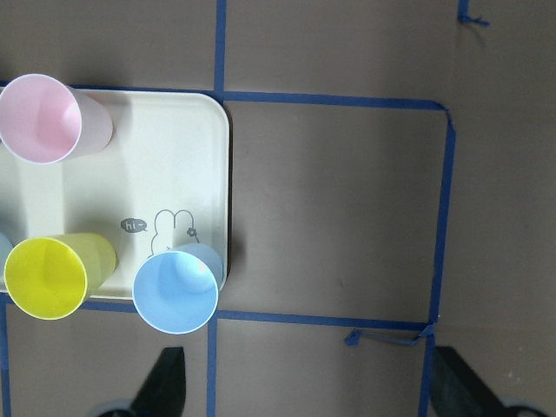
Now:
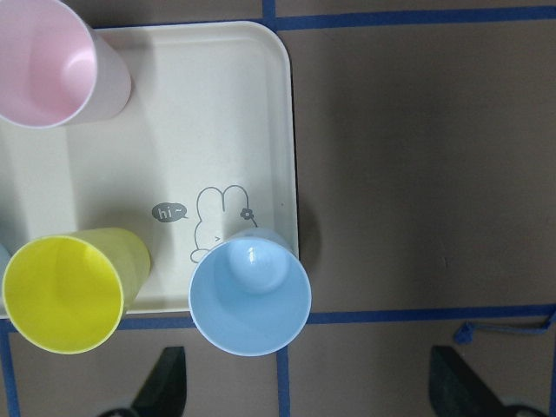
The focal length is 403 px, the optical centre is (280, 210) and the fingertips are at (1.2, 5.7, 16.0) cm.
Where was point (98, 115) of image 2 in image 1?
[86, 150]
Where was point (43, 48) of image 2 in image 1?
[48, 103]
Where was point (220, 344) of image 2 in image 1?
[152, 324]
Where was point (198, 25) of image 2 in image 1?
[164, 93]
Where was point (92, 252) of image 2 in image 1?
[69, 251]
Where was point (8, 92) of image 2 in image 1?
[21, 135]
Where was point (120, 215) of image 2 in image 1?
[96, 224]
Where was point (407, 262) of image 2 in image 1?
[312, 280]
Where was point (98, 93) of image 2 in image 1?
[85, 138]
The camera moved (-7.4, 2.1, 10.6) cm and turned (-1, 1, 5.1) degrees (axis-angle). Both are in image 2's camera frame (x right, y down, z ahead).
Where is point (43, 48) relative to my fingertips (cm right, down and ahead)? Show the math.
In image 1: (48, 103)
Lens distortion: small
With the camera's turn undone = (48, 103) rotated by (1, -1, -5.1) degrees = (28, 116)
Disparity in y = 116 - 48 = 68 px
Pixels from centre = 116 - 210 = -94 px
Depth = (focal length * move down - pixels from centre * move ahead) / disparity = (403 * 2.1 - (-94) * 10.6) / 68 = (846.3 - (-996.4)) / 68 = 1842.7 / 68 = 27.1 cm
Right of the camera = (x - centre x) * depth / focal length = (43 - 280) * 27.1 / 403 = -15.9 cm
Down from the camera = (y - centre y) * depth / focal length = (48 - 210) * 27.1 / 403 = -10.9 cm
Offset = (right, down, depth) - fingertips = (-15.9, -10.9, 27.1) - (1.2, 5.7, 16.0) = (-17.1, -16.6, 11.1) cm
Between the fingers? no
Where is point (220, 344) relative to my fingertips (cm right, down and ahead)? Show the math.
In image 1: (152, 324)
Lens distortion: small
With the camera's turn undone = (152, 324) rotated by (1, -1, -5.1) degrees = (155, 328)
Disparity in x = 155 - 220 = -65 px
Pixels from centre = 155 - 280 = -125 px
Depth = (focal length * move right - pixels from centre * move ahead) / disparity = (403 * (-7.4) - (-125) * 10.6) / (-65) = (-2982.2 - (-1325)) / (-65) = -1657.2 / (-65) = 25.5 cm
Right of the camera = (x - centre x) * depth / focal length = (220 - 280) * 25.5 / 403 = -3.8 cm
Down from the camera = (y - centre y) * depth / focal length = (344 - 210) * 25.5 / 403 = 8.5 cm
Offset = (right, down, depth) - fingertips = (-3.8, 8.5, 25.5) - (1.2, 5.7, 16.0) = (-5.0, 2.8, 9.5) cm
Between the fingers? no
